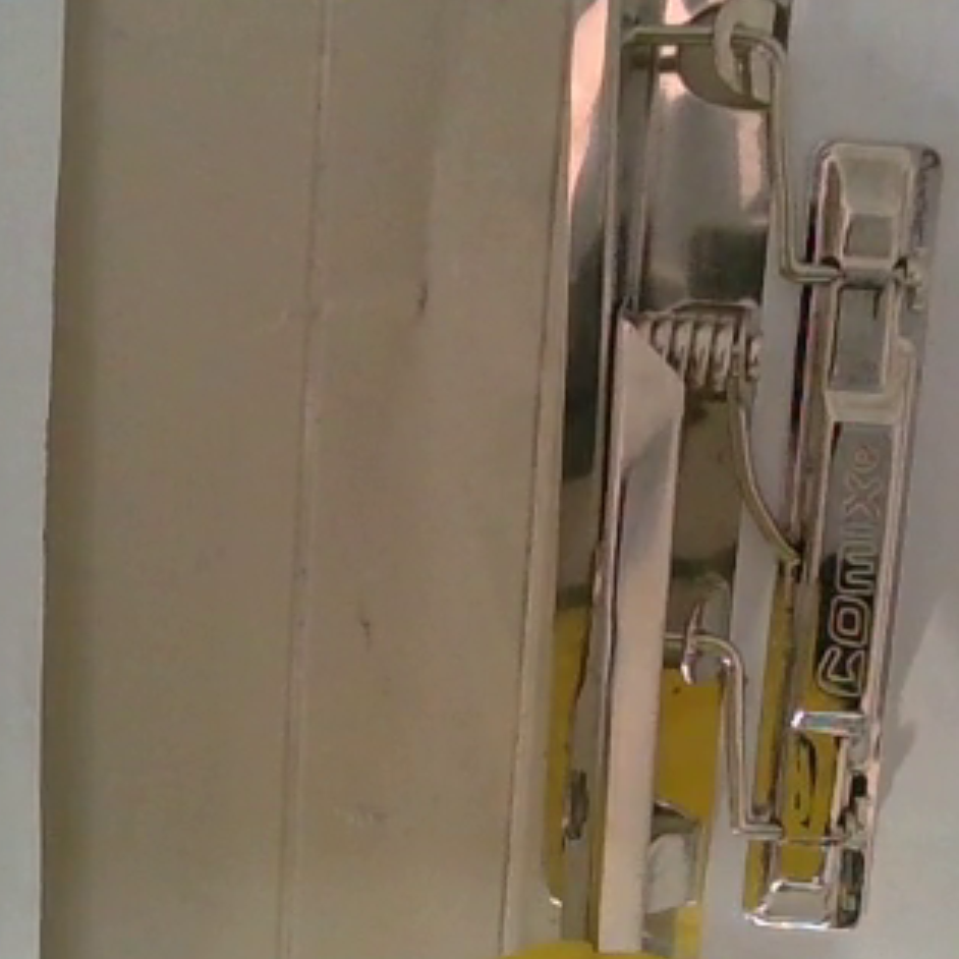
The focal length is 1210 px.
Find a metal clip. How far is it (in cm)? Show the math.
Location: (679, 206)
Endpoints: (564, 432), (909, 456)
Size in pixels = √((909 − 564)² + (456 − 432)²) = 346 px
Real size ≈ 3.0 cm
Distance = focal length × real size / size in pixels = 1210 × 3.0 / 346 = 10.5 cm
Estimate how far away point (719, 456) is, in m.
0.100
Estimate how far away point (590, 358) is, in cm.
9.6
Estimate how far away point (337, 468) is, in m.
0.099
